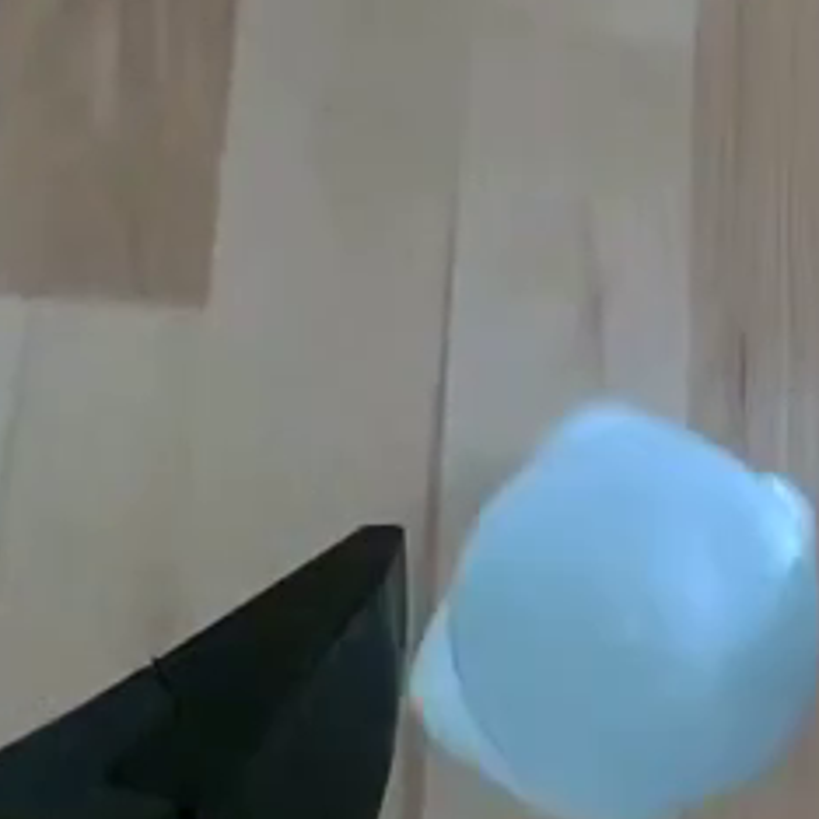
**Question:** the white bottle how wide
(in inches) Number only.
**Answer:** 1.5

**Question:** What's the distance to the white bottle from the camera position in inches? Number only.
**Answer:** 4.6

